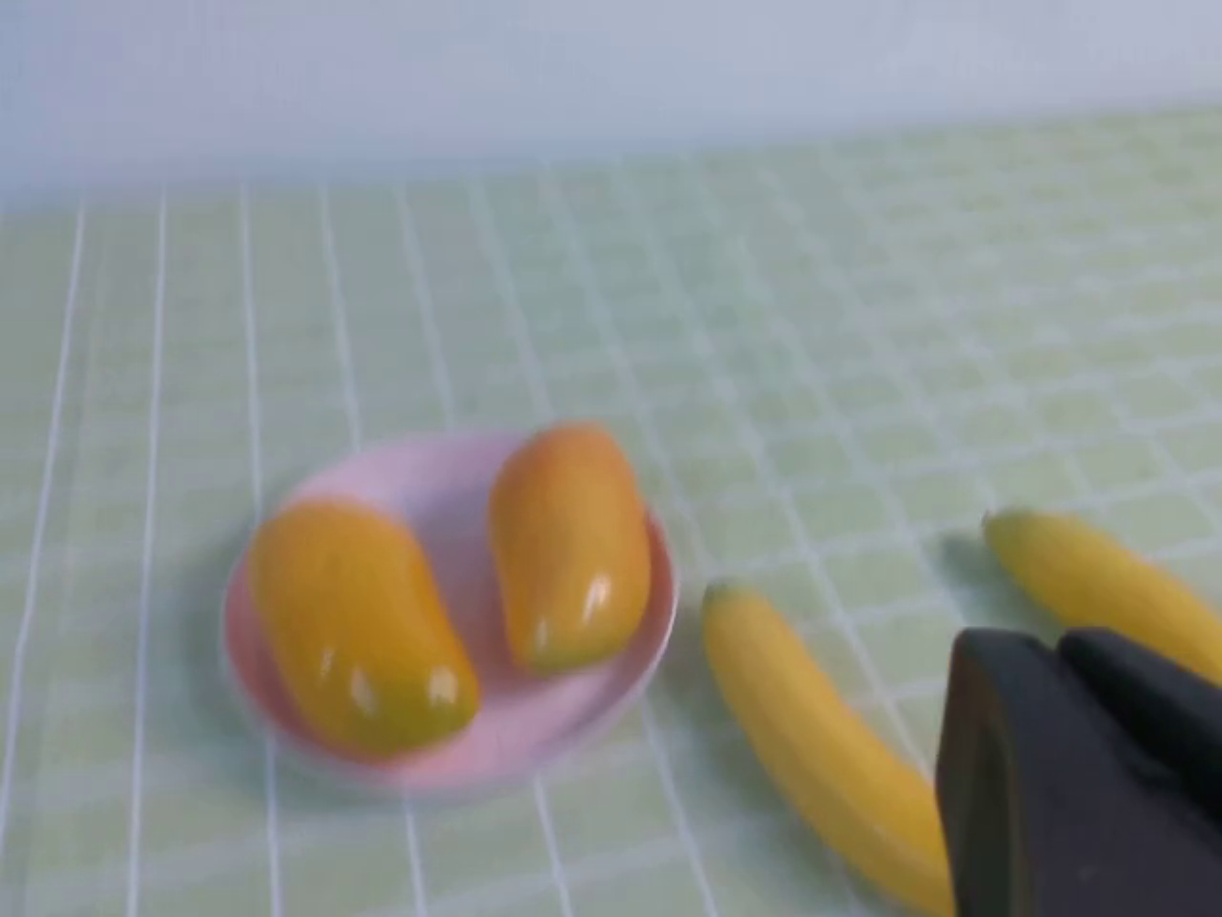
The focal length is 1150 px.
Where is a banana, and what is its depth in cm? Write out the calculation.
Location: (867, 801)
Endpoints: (783, 792), (861, 723)
Span in pixels = sqrt((861 - 783)^2 + (792 - 723)^2) = 104 px
Physical span: about 3.7 cm
Distance = focal length * physical span / span in pixels = 1150 * 3.7 / 104 = 40.9 cm
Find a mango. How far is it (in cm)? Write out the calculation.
Location: (371, 660)
Endpoints: (273, 662), (441, 592)
Span in pixels = sqrt((441 - 273)^2 + (662 - 592)^2) = 182 px
Physical span: about 6.6 cm
Distance = focal length * physical span / span in pixels = 1150 * 6.6 / 182 = 41.7 cm
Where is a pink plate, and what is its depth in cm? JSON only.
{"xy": [430, 478], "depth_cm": 54.4}
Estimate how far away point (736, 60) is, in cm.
73.7
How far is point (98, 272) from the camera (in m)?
0.695
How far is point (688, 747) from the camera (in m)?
0.444
